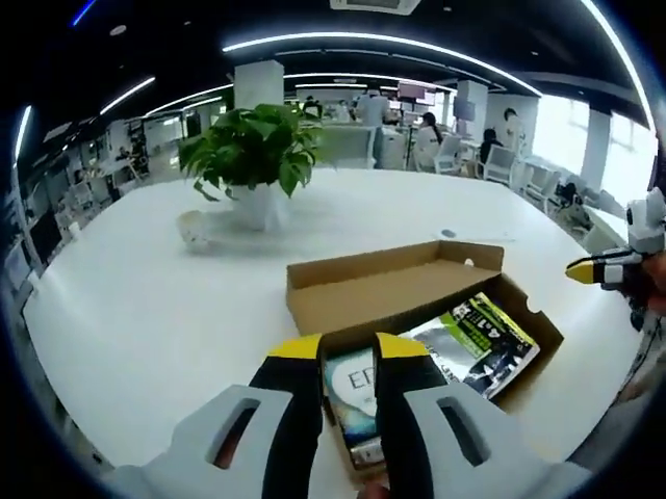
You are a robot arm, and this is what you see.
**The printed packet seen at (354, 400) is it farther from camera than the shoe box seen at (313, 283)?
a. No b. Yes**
a

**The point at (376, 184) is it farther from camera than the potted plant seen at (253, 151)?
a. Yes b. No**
a

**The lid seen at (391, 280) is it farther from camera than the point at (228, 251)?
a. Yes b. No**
b

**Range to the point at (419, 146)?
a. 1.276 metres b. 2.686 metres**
b

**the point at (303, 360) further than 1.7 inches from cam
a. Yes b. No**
a

